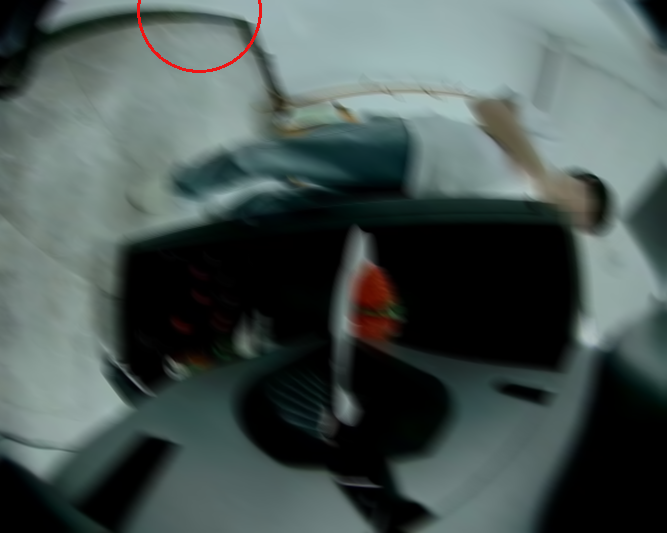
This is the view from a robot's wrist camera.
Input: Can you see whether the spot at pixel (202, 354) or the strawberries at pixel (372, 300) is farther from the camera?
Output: the spot at pixel (202, 354)
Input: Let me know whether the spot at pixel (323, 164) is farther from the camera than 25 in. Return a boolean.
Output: False
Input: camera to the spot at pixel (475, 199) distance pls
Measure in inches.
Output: That's 6.1 in.
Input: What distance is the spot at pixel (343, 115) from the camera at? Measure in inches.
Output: Somewhere near 42.0 in.
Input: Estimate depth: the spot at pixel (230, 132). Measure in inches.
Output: Looks like 28.2 in.
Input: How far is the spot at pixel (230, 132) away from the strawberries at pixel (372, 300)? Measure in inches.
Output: Roughly 44.8 in in a straight line.
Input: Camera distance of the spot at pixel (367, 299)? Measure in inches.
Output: Maybe 4.9 in.
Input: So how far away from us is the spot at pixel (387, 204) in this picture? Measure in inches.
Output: Looks like 6.9 in.
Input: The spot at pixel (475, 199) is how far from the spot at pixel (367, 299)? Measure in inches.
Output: Around 6.9 in, point to point.
